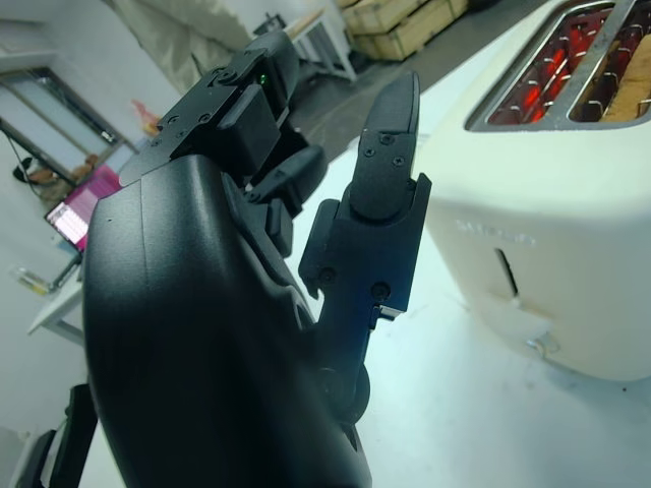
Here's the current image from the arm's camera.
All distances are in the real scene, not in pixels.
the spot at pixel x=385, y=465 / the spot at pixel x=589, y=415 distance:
125 millimeters
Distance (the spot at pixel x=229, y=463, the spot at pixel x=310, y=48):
3788 millimeters
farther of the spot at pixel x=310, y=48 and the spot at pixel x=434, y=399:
the spot at pixel x=310, y=48
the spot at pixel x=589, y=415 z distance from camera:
161 millimeters
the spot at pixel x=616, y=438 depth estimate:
148 millimeters
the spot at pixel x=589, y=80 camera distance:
133 millimeters
